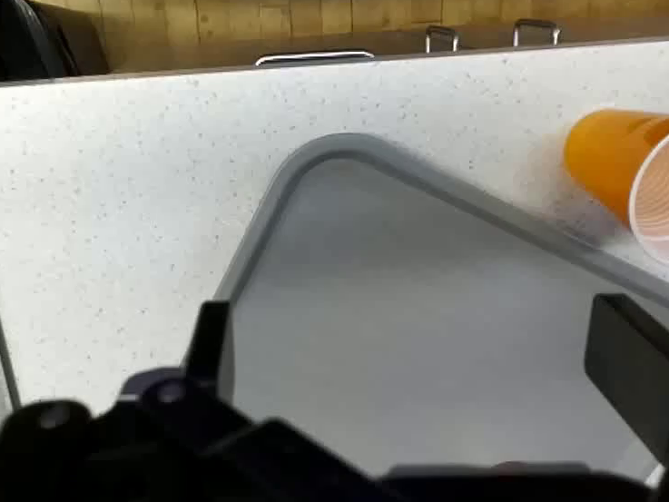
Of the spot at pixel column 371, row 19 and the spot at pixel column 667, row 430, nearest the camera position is the spot at pixel column 667, row 430.
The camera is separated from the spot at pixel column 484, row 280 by 52.5 centimetres.
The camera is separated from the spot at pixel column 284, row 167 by 46.7 centimetres.
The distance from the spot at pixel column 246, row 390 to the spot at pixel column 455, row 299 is 18.1 centimetres.
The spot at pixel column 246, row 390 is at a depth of 53.1 centimetres.
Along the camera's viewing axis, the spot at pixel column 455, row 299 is 52.7 centimetres out.
